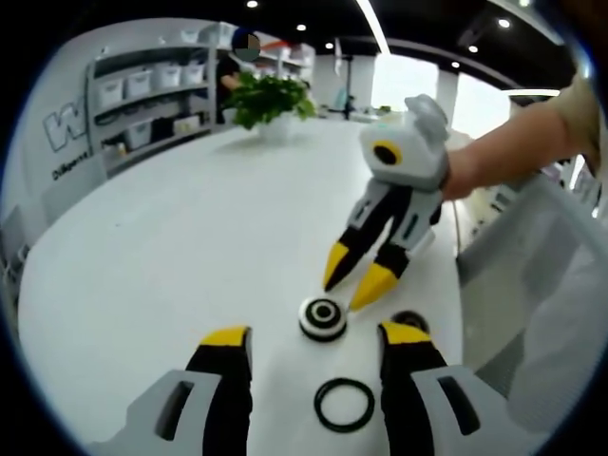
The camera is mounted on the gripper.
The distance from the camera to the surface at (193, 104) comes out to 196.5 centimeters.
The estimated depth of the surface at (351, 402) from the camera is 11.4 centimeters.
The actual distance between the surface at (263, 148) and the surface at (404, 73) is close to 531.5 centimeters.
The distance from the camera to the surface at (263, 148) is 66.4 centimeters.
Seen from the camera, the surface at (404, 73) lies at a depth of 349.4 centimeters.
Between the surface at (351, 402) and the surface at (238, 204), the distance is 33.3 centimeters.
